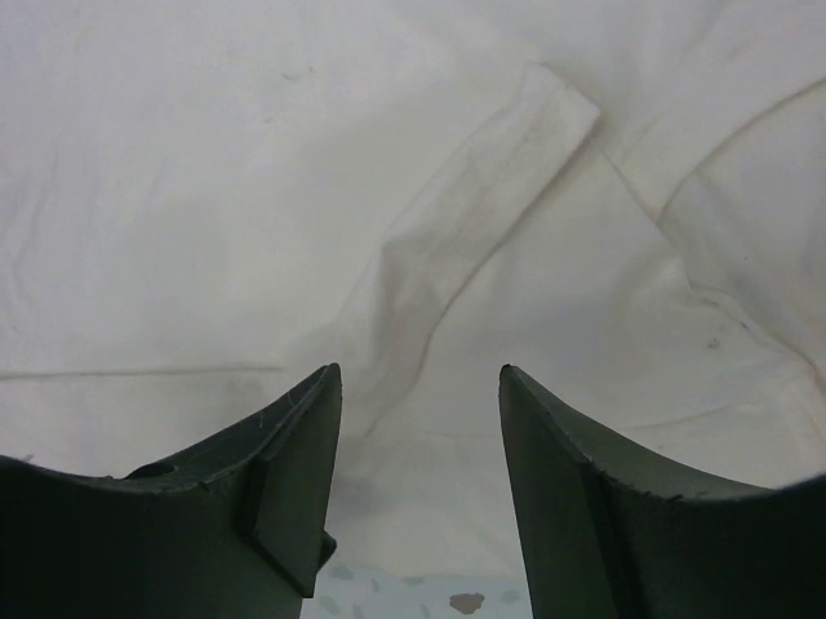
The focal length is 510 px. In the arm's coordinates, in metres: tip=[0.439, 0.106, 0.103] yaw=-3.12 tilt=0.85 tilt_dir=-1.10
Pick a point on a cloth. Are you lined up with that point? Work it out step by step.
Cloth: at (222, 226)
Spot straight below the gripper: (504, 336)
Gap right in the image ≈ -0.159 m
Gap up in the image ≈ 0.050 m
Image right, in the arm's axes = (cos(yaw), sin(yaw)) = (cos(-3.12), sin(-3.12)) = (-1.000, -0.022)
Image up, in the arm's axes = (-sin(yaw), cos(yaw)) = (0.022, -1.000)
Move = gap right · image right + gap up · image up = -0.159 · (-1.000, -0.022) + 0.050 · (0.022, -1.000) = (0.160, -0.047) m
Goal = tip + move = (0.439, 0.106) + (0.160, -0.047) = (0.599, 0.059) m
Distance to move = √(0.160² + (-0.047)²) = 0.167 m
Lined up (within 0.02 m)? 0.167 ≥ 0.02, so no
